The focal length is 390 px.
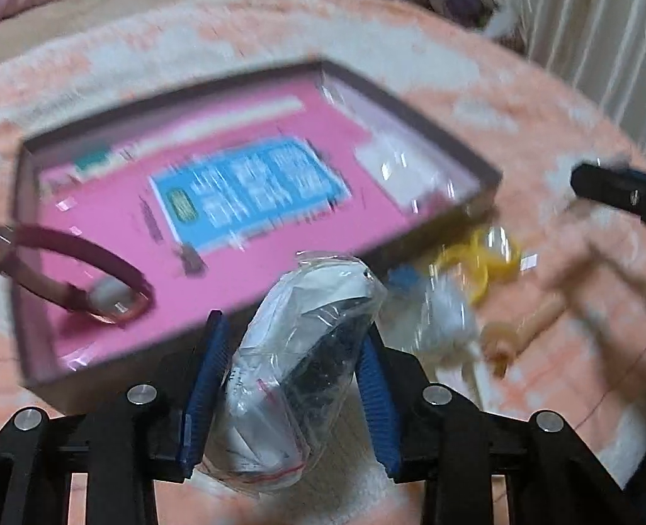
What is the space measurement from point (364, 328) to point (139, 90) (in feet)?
1.280

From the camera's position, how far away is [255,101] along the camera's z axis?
13.20 inches

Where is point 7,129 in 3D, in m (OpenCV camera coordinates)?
(-0.338, -0.137, 0.297)

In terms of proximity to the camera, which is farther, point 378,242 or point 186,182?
point 186,182

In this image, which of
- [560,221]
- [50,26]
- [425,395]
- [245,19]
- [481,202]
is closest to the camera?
[425,395]

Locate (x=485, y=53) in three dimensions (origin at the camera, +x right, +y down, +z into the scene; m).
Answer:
(0.263, -0.318, 0.504)

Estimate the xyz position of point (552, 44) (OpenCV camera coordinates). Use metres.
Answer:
(0.992, -0.871, 1.223)

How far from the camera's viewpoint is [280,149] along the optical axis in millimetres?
292

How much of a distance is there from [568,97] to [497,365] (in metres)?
0.437

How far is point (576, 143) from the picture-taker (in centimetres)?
35.9

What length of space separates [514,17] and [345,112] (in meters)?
1.475

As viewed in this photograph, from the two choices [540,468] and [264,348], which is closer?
[540,468]

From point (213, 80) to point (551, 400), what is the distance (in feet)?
1.165

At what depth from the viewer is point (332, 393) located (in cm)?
10.2

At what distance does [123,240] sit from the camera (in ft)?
0.729

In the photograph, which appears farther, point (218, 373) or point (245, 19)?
point (245, 19)

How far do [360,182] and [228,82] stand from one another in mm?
158

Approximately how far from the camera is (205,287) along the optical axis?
208mm

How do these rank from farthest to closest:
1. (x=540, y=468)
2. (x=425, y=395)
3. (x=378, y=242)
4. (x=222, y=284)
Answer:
(x=222, y=284)
(x=378, y=242)
(x=425, y=395)
(x=540, y=468)

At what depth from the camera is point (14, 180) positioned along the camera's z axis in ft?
0.662

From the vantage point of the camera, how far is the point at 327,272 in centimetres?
11.1

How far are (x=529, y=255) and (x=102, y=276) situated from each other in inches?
11.09

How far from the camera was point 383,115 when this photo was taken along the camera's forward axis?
319 millimetres
